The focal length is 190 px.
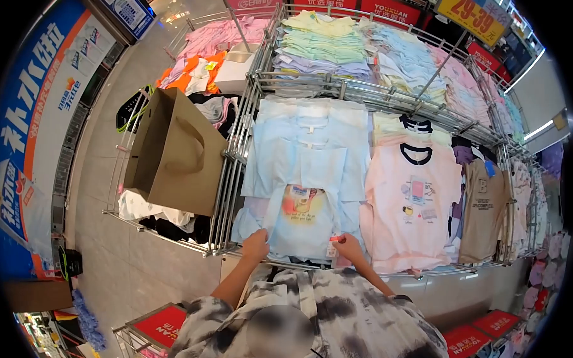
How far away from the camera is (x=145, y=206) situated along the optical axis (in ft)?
2.395

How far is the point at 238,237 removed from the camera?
2.380 feet

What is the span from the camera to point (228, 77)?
2.635ft

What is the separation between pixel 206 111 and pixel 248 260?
69.9 cm

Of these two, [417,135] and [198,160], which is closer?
[198,160]

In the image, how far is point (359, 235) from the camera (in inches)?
27.11

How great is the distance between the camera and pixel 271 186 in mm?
759

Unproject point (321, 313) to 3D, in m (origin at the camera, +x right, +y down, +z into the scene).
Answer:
(0.067, 0.244, 0.286)

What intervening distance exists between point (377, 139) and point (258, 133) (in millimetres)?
507

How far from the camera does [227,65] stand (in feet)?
2.668

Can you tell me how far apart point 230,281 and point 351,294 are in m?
0.340

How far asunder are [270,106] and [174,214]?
2.027ft

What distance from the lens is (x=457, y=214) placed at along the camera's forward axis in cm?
66.2

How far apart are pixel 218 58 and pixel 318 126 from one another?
2.432ft

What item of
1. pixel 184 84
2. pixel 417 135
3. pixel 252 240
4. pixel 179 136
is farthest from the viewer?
pixel 184 84

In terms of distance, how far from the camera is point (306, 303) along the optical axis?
0.334 metres

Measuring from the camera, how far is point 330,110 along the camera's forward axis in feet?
2.628

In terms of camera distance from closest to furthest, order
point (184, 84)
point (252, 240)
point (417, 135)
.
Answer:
point (252, 240) → point (417, 135) → point (184, 84)

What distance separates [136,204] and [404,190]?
1.227 m

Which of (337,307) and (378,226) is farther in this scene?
(378,226)

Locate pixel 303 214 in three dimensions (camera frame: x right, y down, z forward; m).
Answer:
(0.061, 0.131, 0.708)

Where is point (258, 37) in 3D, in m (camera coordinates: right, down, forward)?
(-0.162, -0.868, 0.942)

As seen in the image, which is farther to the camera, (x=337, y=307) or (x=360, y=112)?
(x=360, y=112)
